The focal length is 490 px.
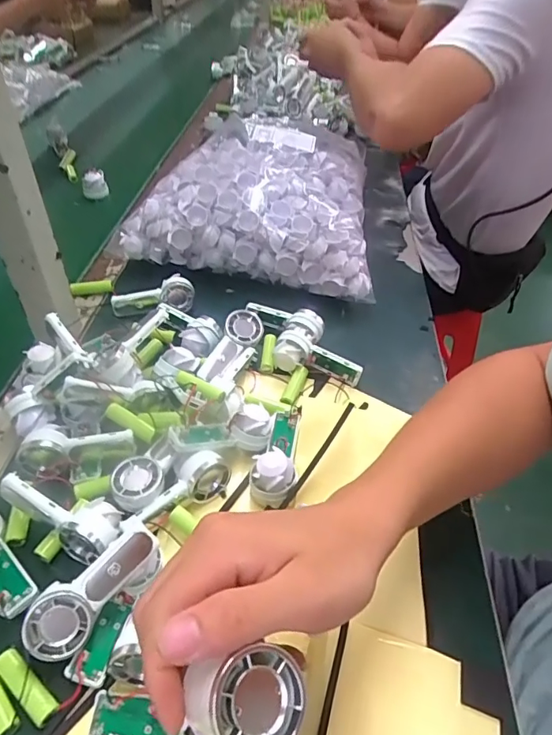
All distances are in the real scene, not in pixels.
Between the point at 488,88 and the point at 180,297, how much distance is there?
1.560 feet

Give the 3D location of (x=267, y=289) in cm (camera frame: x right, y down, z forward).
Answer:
(-1.1, -9.8, 60.8)

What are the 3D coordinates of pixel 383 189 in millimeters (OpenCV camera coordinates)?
(184, -305, 836)

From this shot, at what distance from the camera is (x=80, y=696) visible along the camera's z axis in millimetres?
297

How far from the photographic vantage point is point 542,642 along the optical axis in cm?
42.0

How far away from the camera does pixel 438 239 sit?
92.8 cm

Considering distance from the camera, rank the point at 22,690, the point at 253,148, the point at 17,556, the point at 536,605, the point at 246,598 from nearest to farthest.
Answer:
1. the point at 246,598
2. the point at 22,690
3. the point at 17,556
4. the point at 536,605
5. the point at 253,148

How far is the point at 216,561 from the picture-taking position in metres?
0.218

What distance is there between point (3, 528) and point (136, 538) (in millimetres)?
121

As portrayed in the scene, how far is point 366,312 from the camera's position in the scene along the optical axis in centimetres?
57.9

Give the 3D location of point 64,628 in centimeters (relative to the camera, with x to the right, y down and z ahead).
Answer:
(-13.3, 16.5, 30.6)

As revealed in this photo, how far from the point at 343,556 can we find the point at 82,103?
1.407m

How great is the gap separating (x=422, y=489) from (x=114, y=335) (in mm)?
359

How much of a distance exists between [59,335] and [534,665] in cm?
51.1

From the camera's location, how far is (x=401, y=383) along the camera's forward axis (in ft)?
1.681

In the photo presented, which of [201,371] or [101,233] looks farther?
[101,233]

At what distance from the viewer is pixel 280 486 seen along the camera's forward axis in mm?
389

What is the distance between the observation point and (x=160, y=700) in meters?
0.208

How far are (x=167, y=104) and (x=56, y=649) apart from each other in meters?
1.538

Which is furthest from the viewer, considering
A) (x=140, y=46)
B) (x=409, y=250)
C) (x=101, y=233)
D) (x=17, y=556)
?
(x=140, y=46)

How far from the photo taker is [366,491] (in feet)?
0.913

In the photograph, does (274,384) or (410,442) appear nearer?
(410,442)

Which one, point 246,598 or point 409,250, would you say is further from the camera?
point 409,250
